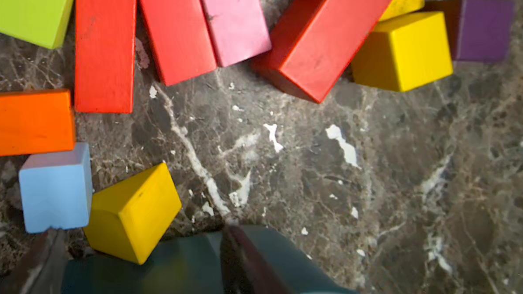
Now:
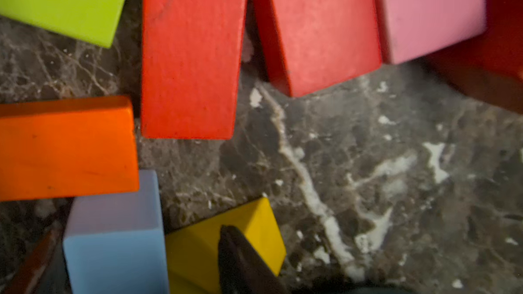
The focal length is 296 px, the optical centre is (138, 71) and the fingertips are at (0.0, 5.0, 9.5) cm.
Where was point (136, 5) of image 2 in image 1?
[75, 31]
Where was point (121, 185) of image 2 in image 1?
[61, 145]
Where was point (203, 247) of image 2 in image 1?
[120, 199]
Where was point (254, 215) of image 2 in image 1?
[155, 172]
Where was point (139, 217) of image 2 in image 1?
[70, 161]
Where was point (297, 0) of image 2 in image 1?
[163, 28]
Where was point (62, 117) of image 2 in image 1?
[24, 98]
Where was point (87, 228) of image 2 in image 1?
[36, 165]
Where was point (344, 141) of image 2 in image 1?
[212, 122]
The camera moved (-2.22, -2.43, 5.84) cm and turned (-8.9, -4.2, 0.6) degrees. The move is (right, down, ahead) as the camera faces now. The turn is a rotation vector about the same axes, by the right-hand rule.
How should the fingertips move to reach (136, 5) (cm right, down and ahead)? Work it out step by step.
In image 1: (75, 31)
Lens distortion: small
Without the rotation = (75, 31) rotated by (8.9, 4.2, -0.6) degrees = (95, -16)
Parallax in x = 95 - 136 = -41 px
Pixels from centre = 95 - 138 = -43 px
Depth = (focal length * move right - pixels from centre * move ahead) / parallax = (296 * (-2.22) - (-43) * 5.84) / (-41) = (-657.12 - (-251.12)) / (-41) = -406 / (-41) = 9.9 cm
Right of the camera = (x - centre x) * depth / focal length = (136 - 138) * 9.9 / 296 = -0.1 cm
Down from the camera = (y - centre y) * depth / focal length = (5 - 71) * 9.9 / 296 = -2.2 cm
Offset = (right, down, depth) - fingertips = (-0.1, -2.2, 9.9) - (0.0, 5.0, 9.5) = (-0.1, -7.2, 0.4) cm
Between the fingers? no
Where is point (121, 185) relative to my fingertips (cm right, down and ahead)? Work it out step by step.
In image 1: (61, 145)
Lens distortion: small
Without the rotation = (61, 145) rotated by (8.9, 4.2, -0.6) degrees = (86, 97)
Parallax in y = 97 - 185 = -88 px
Pixels from centre = 97 - 71 = 26 px
Depth = (focal length * move down - pixels from centre * move ahead) / parallax = (296 * (-2.43) - 26 * 5.84) / (-88) = (-719.28 - 151.84) / (-88) = -871.12 / (-88) = 9.9 cm
Right of the camera: about -0.5 cm
Down from the camera: about 3.6 cm
Offset = (right, down, depth) - fingertips = (-0.5, 3.6, 9.9) - (0.0, 5.0, 9.5) = (-0.5, -1.4, 0.4) cm
Between the fingers? maybe
